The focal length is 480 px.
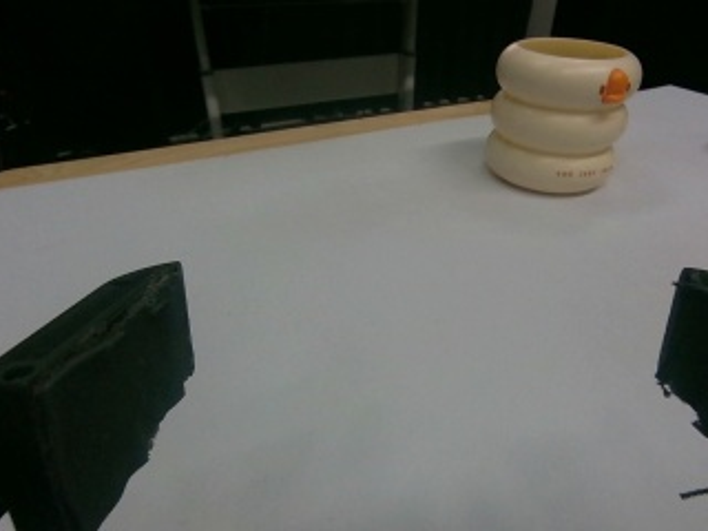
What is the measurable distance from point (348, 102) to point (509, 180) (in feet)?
5.258

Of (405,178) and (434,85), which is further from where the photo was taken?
(434,85)

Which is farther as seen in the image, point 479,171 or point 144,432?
point 479,171

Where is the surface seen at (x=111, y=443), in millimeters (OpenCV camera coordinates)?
(-34, 25, 68)

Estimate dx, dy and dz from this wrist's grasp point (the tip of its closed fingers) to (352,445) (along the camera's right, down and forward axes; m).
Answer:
(-0.016, 0.064, 0.079)

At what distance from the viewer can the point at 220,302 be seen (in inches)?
10.49

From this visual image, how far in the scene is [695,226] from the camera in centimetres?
32.8

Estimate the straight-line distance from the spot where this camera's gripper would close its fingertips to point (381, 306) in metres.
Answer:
0.149

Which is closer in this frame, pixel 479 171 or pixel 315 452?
pixel 315 452

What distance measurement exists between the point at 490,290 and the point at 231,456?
161 mm

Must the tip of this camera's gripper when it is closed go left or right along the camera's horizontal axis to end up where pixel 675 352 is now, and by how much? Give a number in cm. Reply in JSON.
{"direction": "right", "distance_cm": 4.3}

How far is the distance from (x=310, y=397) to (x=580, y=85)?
0.268 meters

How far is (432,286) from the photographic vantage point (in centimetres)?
27.5

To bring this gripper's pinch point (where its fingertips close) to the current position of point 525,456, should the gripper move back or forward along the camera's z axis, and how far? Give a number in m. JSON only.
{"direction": "forward", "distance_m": 0.072}

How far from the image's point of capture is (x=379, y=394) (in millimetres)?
212

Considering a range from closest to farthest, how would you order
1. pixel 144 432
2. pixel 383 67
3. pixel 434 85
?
1. pixel 144 432
2. pixel 383 67
3. pixel 434 85

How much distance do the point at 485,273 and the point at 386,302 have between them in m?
0.066

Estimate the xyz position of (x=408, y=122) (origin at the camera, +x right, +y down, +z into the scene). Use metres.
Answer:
(0.063, -0.165, 0.554)

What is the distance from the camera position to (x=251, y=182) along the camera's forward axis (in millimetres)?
389

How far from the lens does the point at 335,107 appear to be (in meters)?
1.860

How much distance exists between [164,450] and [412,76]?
184.1 centimetres

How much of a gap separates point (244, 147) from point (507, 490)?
41.6 centimetres

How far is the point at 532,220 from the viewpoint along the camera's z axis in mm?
335

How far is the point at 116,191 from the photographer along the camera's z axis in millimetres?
377

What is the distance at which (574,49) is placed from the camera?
37.3cm

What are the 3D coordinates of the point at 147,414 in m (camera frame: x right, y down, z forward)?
(-0.032, 0.023, 0.076)

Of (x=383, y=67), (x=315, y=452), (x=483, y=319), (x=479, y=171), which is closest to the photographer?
(x=315, y=452)
